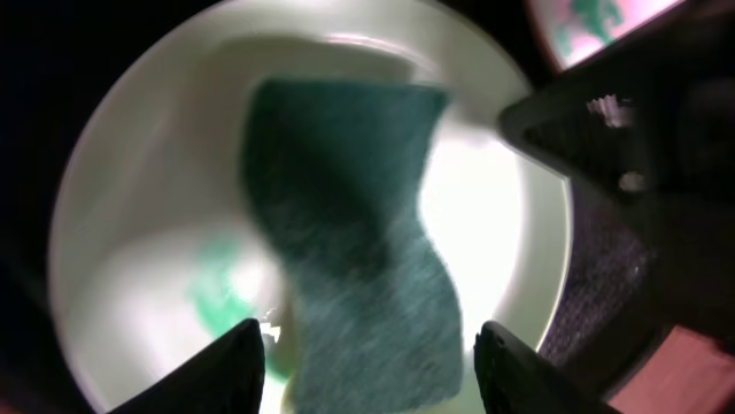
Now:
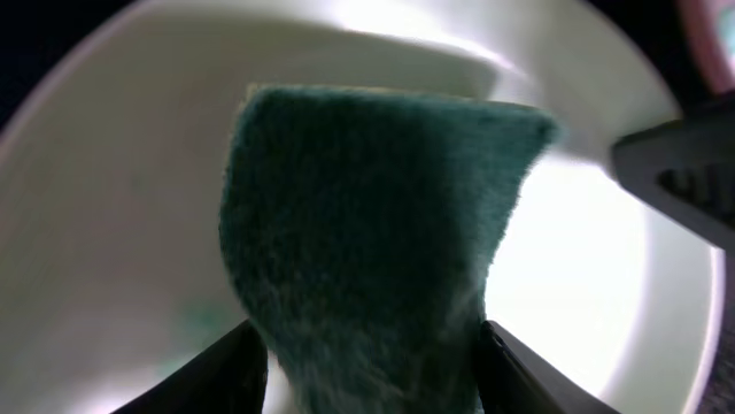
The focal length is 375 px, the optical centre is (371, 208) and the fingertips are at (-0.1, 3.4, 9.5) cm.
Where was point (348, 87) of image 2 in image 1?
[318, 76]
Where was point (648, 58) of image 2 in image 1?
[510, 56]
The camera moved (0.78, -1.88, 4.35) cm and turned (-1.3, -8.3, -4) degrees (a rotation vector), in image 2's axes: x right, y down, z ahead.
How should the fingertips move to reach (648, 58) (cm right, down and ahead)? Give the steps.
Same point in image 1: (510, 56)
Lens distortion: small
Corrected for the turn = (510, 56) rotated by (1.3, 8.3, 4) degrees = (589, 48)
Parallax in x = 589 - 648 = -59 px
Pixels from centre = 589 - 371 = 218 px
Depth = (focal length * move right - pixels from centre * move ahead) / parallax = (375 * 0.78 - 218 * 4.35) / (-59) = (292.5 - 948.3) / (-59) = -655.8 / (-59) = 11.1 cm
Right of the camera = (x - centre x) * depth / focal length = (648 - 371) * 11.1 / 375 = 8.2 cm
Down from the camera = (y - centre y) * depth / focal length = (58 - 208) * 11.1 / 375 = -4.4 cm
From the fingertips = (right, down, depth) - fingertips = (8.2, -4.4, 11.1) - (-0.1, 3.4, 9.5) = (8.3, -7.8, 1.6) cm
Between the fingers? no
